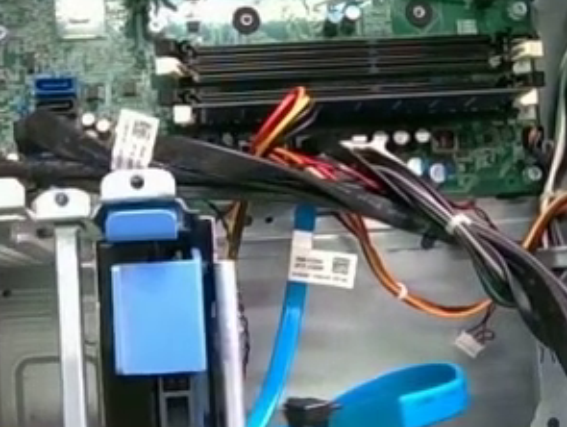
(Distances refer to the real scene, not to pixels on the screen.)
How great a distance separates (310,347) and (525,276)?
0.107 meters

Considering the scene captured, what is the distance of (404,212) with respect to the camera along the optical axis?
274mm

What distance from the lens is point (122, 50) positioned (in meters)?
0.325

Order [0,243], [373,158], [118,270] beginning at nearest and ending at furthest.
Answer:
[118,270], [0,243], [373,158]

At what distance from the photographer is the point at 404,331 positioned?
0.342 meters

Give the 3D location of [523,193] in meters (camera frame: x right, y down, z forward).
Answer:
(0.102, -0.008, 0.341)

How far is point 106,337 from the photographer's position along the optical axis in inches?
6.92

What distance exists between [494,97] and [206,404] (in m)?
0.197

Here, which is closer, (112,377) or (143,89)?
(112,377)

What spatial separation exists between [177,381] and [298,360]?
160 mm

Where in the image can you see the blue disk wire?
(358, 404)

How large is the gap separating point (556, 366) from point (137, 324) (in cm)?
17.8

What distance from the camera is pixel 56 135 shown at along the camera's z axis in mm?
259

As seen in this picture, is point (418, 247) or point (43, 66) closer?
point (43, 66)

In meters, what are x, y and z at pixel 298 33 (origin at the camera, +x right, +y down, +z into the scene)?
(0.006, -0.076, 0.337)

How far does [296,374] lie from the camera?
0.332m

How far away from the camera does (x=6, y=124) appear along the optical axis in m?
0.313

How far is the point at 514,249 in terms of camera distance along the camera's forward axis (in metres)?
0.266
